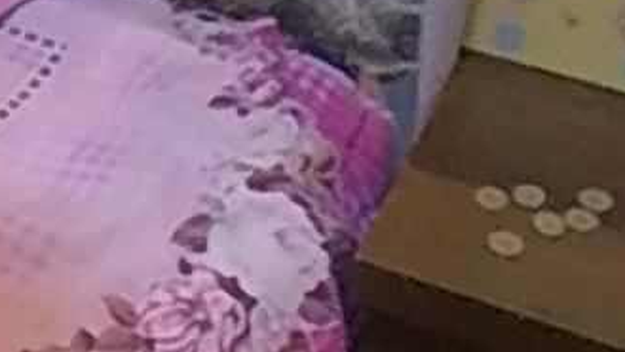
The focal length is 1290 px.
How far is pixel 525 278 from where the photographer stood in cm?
61.8

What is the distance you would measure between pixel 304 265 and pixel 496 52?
0.606 ft

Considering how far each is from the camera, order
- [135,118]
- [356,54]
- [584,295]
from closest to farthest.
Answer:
1. [584,295]
2. [135,118]
3. [356,54]

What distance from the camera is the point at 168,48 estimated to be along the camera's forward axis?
2.409ft

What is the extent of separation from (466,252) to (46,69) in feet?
0.86

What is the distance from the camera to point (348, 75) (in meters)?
0.76

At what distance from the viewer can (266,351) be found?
2.026 ft

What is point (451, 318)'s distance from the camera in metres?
0.63

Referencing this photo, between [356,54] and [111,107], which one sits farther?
[356,54]

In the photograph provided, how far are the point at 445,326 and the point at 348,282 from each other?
0.06 meters

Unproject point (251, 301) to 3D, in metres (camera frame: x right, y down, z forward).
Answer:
(-0.029, 0.060, 0.622)

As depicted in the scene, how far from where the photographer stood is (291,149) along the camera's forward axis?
67.7 cm

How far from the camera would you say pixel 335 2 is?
766 millimetres

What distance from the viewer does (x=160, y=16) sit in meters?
0.77

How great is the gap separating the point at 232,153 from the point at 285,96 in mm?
53

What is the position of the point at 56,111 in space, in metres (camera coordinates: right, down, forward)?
(-0.140, -0.035, 0.700)

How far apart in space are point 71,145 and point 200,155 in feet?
0.24

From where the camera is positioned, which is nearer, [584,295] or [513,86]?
[584,295]

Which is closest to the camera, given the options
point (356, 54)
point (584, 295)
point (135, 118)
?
point (584, 295)

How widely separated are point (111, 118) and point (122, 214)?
6.9 cm

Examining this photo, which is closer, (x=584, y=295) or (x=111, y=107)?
(x=584, y=295)

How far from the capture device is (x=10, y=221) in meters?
0.62

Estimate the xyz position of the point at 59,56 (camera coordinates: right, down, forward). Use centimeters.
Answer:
(-14.4, -6.8, 72.8)
